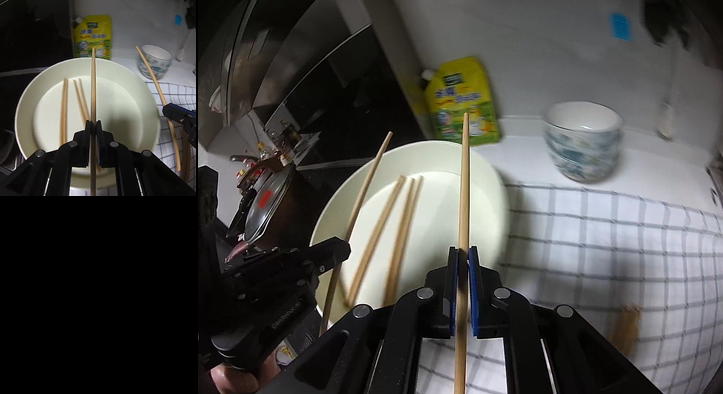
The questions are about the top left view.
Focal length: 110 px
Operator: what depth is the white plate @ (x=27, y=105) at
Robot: Approx. 20cm.
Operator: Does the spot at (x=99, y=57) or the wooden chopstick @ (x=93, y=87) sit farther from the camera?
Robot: The spot at (x=99, y=57).
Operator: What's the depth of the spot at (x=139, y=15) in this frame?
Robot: Approx. 27cm.
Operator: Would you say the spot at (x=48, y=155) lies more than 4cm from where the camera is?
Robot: Yes.
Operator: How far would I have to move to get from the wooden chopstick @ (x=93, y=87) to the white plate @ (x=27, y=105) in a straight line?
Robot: Approx. 17cm.
